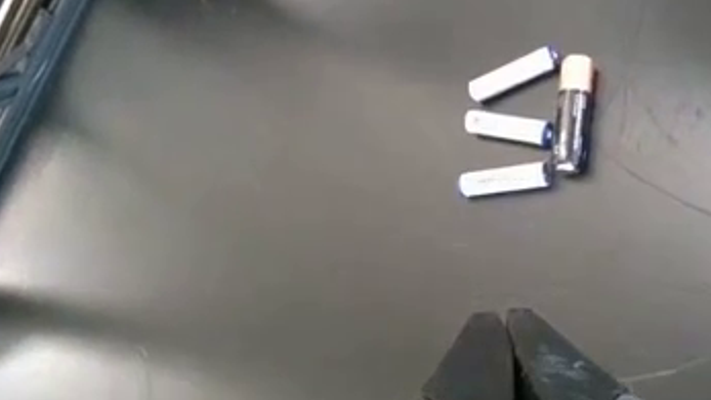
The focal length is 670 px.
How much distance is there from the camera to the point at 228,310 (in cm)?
39.1

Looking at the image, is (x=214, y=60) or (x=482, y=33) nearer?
(x=482, y=33)

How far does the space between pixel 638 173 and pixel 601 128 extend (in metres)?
0.03

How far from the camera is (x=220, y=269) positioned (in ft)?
1.33

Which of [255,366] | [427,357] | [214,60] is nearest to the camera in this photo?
[427,357]

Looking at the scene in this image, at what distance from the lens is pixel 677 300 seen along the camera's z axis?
0.23m

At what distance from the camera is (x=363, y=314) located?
32.8cm

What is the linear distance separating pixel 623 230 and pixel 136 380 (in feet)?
1.04

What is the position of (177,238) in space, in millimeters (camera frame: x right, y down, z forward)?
(-112, 25, 440)

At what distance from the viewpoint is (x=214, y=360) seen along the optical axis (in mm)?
388

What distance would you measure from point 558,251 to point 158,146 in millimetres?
309

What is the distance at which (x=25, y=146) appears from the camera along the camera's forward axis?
2.011 ft

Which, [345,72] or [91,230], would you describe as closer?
[345,72]

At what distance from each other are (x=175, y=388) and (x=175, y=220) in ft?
0.35

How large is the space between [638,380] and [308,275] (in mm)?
180

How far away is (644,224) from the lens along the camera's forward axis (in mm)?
251

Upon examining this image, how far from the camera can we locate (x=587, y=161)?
0.27 metres

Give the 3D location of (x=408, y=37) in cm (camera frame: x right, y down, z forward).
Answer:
(2.9, -8.6, 35.8)

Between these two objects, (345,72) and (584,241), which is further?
(345,72)

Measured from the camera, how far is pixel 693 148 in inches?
9.71

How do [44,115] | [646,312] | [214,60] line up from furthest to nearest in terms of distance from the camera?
[44,115] → [214,60] → [646,312]

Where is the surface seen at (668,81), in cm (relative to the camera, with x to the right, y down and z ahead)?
(12.7, -4.8, 26.0)

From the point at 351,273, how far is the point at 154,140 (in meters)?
0.22
